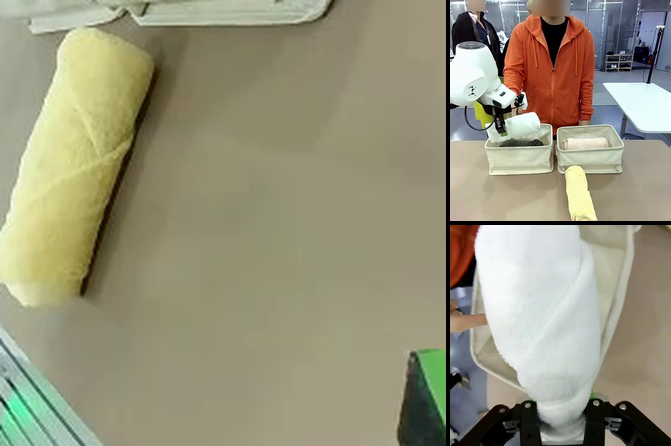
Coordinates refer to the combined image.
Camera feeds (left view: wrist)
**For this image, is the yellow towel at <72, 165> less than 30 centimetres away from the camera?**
No

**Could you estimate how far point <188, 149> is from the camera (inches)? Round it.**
Maybe 22 inches.

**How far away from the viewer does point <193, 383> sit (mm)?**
Close to 469 millimetres.

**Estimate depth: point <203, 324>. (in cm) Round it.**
Estimated at 48 centimetres.

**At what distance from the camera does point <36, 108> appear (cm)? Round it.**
Roughly 83 centimetres from the viewpoint.

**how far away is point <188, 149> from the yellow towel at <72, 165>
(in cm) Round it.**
Just about 10 centimetres.

